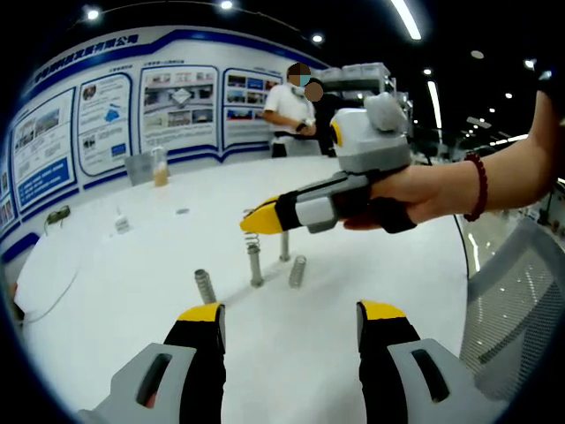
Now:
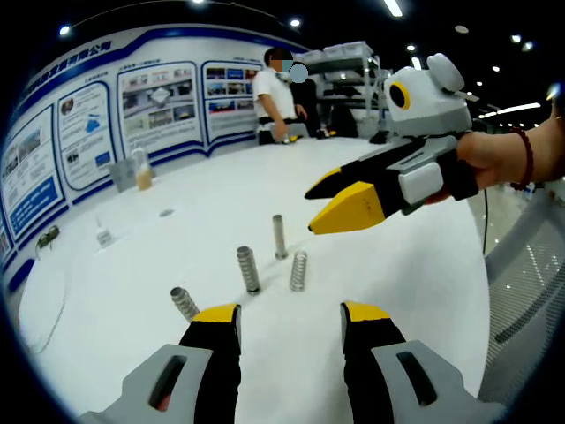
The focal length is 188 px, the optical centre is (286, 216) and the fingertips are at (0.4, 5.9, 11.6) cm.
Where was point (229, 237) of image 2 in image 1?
[238, 238]
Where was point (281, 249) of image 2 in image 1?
[285, 253]
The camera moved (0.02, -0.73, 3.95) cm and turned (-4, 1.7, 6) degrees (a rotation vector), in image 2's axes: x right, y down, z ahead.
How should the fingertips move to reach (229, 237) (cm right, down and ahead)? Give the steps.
In image 1: (238, 238)
Lens distortion: small
Corrected for the turn = (238, 238) rotated by (4, -1.7, -6) degrees = (234, 230)
Disparity in y = 230 - 237 = -7 px, too small to triangulate
Depth: about 28.6 cm
Right of the camera: about -9.2 cm
Down from the camera: about 3.3 cm
From the fingertips = (right, down, depth) - fingertips = (-9.2, 3.3, 28.6) - (0.4, 5.9, 11.6) = (-9.6, -2.6, 17.0) cm
Is that point where the fingertips would close? no
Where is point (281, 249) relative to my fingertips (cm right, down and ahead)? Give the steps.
In image 1: (285, 253)
Lens distortion: small
Corrected for the turn = (285, 253) rotated by (4, -1.7, -6) degrees = (283, 240)
Disparity in y = 240 - 249 = -9 px, too small to triangulate
Depth: about 22.9 cm
Right of the camera = (x - centre x) * depth / focal length = (281 - 286) * 22.9 / 188 = -0.6 cm
Down from the camera = (y - centre y) * depth / focal length = (249 - 216) * 22.9 / 188 = 4.0 cm
From the fingertips = (right, down, depth) - fingertips = (-0.6, 4.0, 22.9) - (0.4, 5.9, 11.6) = (-1.0, -1.9, 11.3) cm
Is that point where the fingertips would close? no
